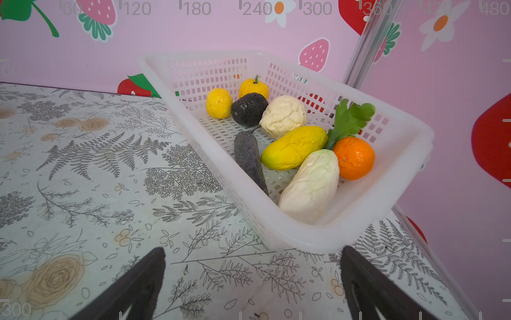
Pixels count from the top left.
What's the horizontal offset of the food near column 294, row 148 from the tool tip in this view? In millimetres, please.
60 right

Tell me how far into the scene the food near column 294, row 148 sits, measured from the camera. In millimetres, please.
245

